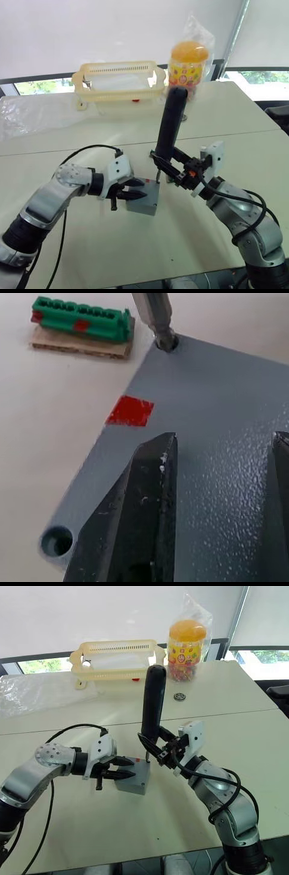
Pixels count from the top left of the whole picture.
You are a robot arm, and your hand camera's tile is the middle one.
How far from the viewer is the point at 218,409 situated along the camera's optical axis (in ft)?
0.359

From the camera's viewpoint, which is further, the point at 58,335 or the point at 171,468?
the point at 58,335

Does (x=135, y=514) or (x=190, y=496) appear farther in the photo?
(x=190, y=496)

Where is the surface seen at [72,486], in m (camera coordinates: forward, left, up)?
(0.104, 0.018, -0.013)

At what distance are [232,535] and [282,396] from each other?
43mm

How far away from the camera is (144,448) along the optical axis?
0.089m

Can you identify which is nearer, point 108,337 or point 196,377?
point 196,377

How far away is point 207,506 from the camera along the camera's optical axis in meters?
0.098

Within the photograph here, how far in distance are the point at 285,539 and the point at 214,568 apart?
0.018 meters

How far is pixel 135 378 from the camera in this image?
4.62 inches

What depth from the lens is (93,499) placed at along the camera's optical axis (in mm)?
101

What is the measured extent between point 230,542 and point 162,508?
0.032 metres

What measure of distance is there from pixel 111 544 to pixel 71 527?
3.5cm

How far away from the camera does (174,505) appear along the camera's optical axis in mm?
86

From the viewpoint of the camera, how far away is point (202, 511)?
9.8cm

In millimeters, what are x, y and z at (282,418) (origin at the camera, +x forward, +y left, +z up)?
(106, -39, 5)

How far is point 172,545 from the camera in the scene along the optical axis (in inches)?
3.13

